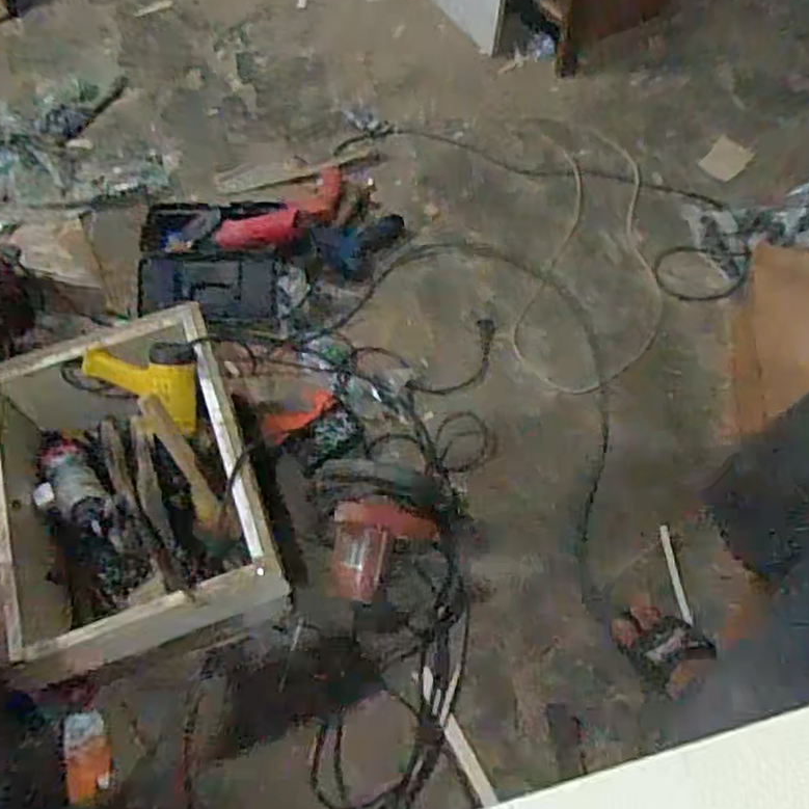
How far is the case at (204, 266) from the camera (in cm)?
153.8
